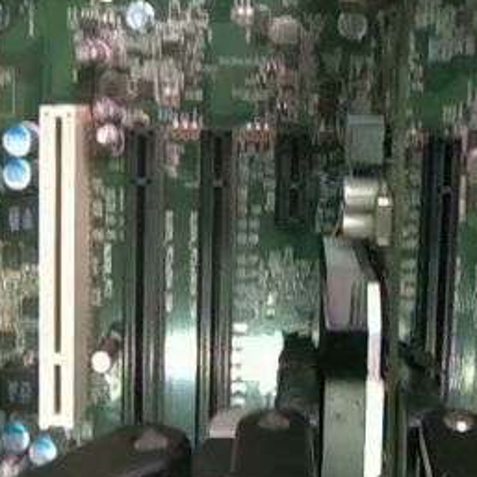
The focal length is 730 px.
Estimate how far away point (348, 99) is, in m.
0.20
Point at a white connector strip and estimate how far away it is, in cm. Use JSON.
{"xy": [65, 188], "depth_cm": 19.2}
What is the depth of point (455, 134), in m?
0.20
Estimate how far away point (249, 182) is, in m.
0.20
